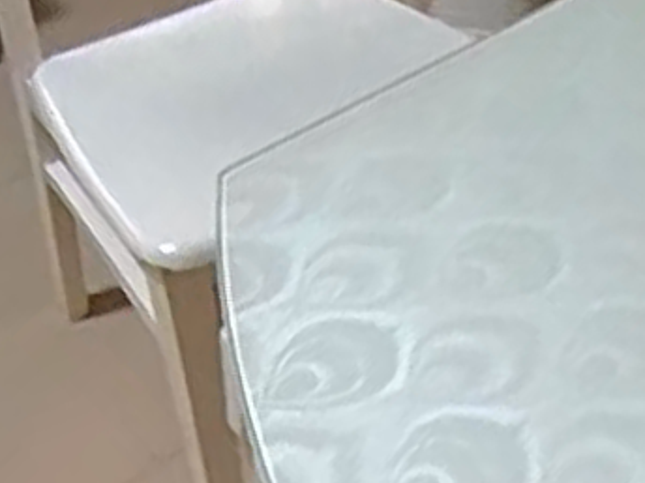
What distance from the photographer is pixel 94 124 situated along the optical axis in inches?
54.69

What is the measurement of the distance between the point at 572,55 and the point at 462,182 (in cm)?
12.3

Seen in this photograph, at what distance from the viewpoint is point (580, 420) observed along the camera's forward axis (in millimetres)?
486

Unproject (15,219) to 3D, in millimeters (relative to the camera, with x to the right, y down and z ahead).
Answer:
(-428, -29, 1723)

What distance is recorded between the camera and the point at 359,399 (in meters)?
0.498

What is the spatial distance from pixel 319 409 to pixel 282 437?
2.0cm

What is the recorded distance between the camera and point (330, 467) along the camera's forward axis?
0.474 meters

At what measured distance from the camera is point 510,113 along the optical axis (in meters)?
0.638

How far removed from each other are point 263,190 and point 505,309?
13.2 cm

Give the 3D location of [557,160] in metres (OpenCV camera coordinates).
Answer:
(0.111, -0.039, 0.606)

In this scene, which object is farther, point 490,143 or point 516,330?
point 490,143

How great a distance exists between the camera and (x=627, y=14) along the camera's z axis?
0.701 m

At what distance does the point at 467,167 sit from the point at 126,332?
104.2 cm

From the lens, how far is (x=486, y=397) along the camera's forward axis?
1.631 ft

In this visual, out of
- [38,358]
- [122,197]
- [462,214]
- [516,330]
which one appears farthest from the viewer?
[38,358]

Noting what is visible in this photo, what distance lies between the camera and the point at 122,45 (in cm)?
139.4

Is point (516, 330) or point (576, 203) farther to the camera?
point (576, 203)

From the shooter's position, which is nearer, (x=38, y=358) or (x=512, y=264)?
(x=512, y=264)

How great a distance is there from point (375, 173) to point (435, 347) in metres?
0.119

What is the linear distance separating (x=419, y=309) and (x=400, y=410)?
56 millimetres

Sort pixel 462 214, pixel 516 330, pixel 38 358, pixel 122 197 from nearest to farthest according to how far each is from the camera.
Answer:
pixel 516 330, pixel 462 214, pixel 122 197, pixel 38 358

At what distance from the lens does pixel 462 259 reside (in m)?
0.559

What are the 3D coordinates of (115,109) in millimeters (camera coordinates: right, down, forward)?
(-233, -149, 1393)
